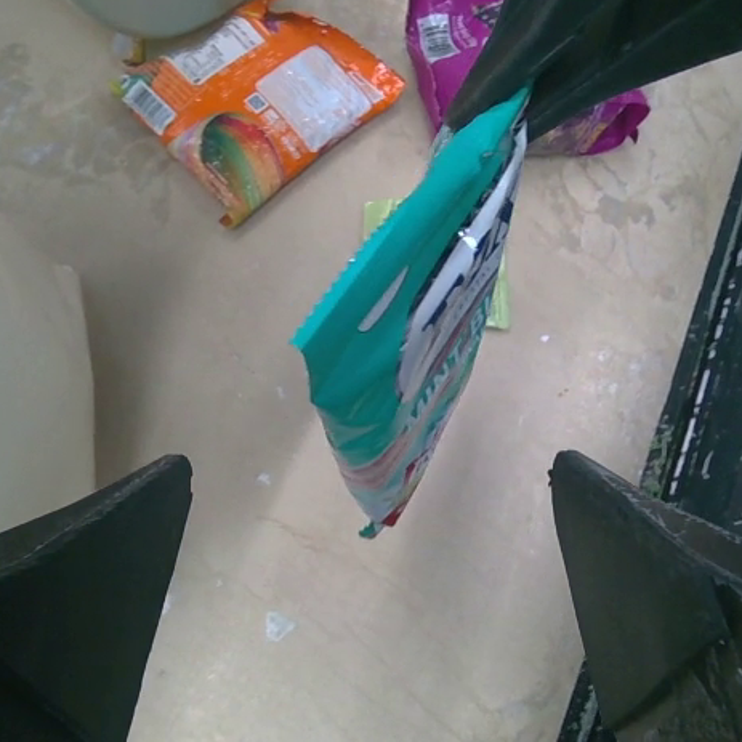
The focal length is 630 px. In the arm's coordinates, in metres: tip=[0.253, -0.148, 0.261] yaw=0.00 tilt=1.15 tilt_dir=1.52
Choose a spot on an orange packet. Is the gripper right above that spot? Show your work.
Orange packet: pixel (247, 104)
Where the gripper would land: (361, 482)
Offset right in the picture ~ -0.069 m
Offset up in the picture ~ 0.267 m
Picture right, in the arm's axes = (cos(yaw), sin(yaw)) = (cos(0.00), sin(0.00)) = (1.000, 0.000)
Picture up, in the arm's axes = (-sin(yaw), cos(yaw)) = (0.000, 1.000)
Move = offset right * picture right + offset up * picture up = -0.069 * (1.000, 0.000) + 0.267 * (0.000, 1.000) = (-0.069, 0.267) m
New position = tip + move = (0.253, -0.148) + (-0.069, 0.267) = (0.184, 0.119) m
Length of the move = sqrt((-0.069)**2 + 0.267**2) = 0.276 m
Lined up (within 0.02 m)? 0.276 >= 0.02, so no
